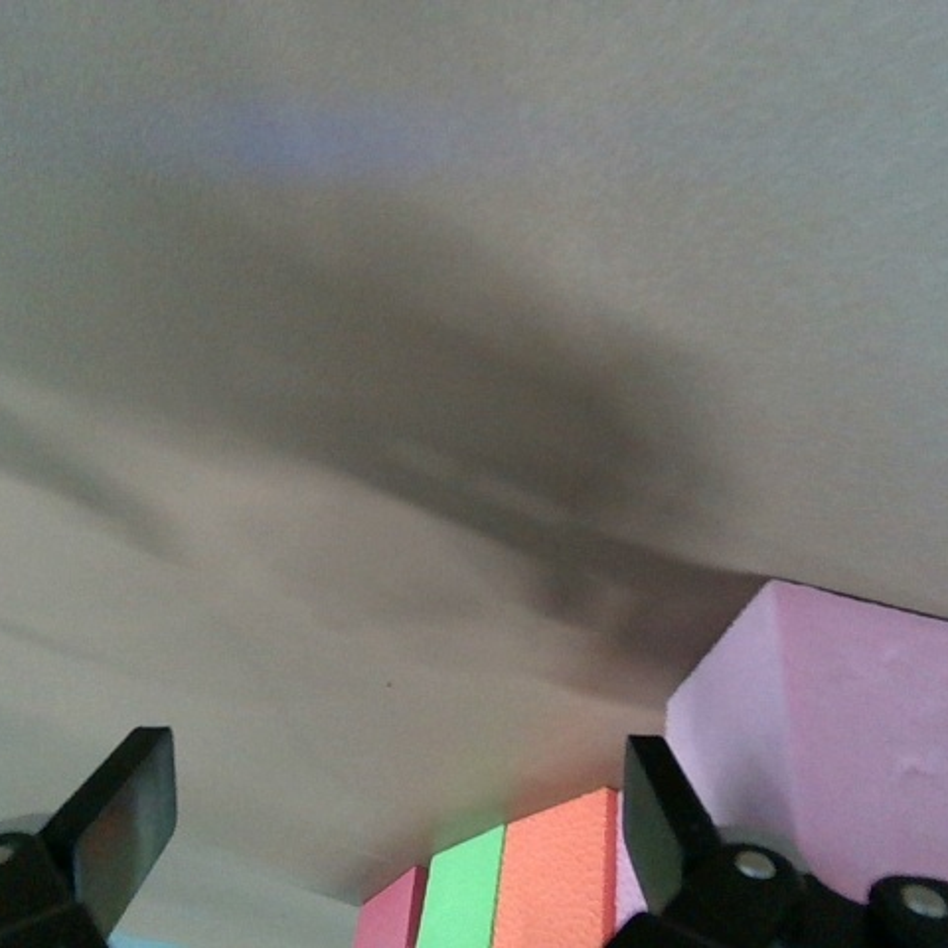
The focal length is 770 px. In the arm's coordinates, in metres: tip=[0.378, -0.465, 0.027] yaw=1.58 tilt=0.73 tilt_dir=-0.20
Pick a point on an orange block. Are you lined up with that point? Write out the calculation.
Orange block: pixel (557, 850)
Spot straight below the gripper: (432, 630)
Gap right in the picture: about 0.041 m
Gap up in the picture: about -0.098 m
Picture right, in the arm's axes = (cos(yaw), sin(yaw)) = (cos(1.58), sin(1.58)) = (-0.009, 1.000)
Picture up, in the arm's axes = (-sin(yaw), cos(yaw)) = (-1.000, -0.009)
Move = gap right * picture right + gap up * picture up = 0.041 * (-0.009, 1.000) + (-0.098) * (-1.000, -0.009) = (0.098, 0.042) m
Target = tip + move = (0.378, -0.465) + (0.098, 0.042) = (0.476, -0.423) m
Distance to move = sqrt(0.098^2 + 0.042^2) = 0.107 m
Lined up (within 0.02 m)? 0.107 >= 0.02, so no
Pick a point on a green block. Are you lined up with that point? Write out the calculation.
Green block: pixel (457, 917)
Spot straight below the gripper: (432, 630)
Gap right in the picture: about 0.010 m
Gap up in the picture: about -0.158 m
Picture right, in the arm's axes = (cos(yaw), sin(yaw)) = (cos(1.58), sin(1.58)) = (-0.009, 1.000)
Picture up, in the arm's axes = (-sin(yaw), cos(yaw)) = (-1.000, -0.009)
Move = gap right * picture right + gap up * picture up = 0.010 * (-0.009, 1.000) + (-0.158) * (-1.000, -0.009) = (0.158, 0.011) m
Target = tip + move = (0.378, -0.465) + (0.158, 0.011) = (0.536, -0.454) m
Distance to move = sqrt(0.158^2 + 0.011^2) = 0.158 m
Lined up (within 0.02 m)? 0.158 >= 0.02, so no
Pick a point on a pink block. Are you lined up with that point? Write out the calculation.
Pink block: pixel (901, 741)
Spot straight below the gripper: (432, 630)
Gap right in the picture: about 0.090 m
Gap up in the picture: about 0.032 m (measured parallel to the ground, though from here the point appears below the landing spot)
Picture right, in the arm's axes = (cos(yaw), sin(yaw)) = (cos(1.58), sin(1.58)) = (-0.009, 1.000)
Picture up, in the arm's axes = (-sin(yaw), cos(yaw)) = (-1.000, -0.009)
Move = gap right * picture right + gap up * picture up = 0.090 * (-0.009, 1.000) + 0.032 * (-1.000, -0.009) = (-0.033, 0.090) m
Target = tip + move = (0.378, -0.465) + (-0.033, 0.090) = (0.345, -0.375) m
Distance to move = sqrt((-0.033)^2 + 0.090^2) = 0.096 m
Lined up (within 0.02 m)? 0.096 >= 0.02, so no
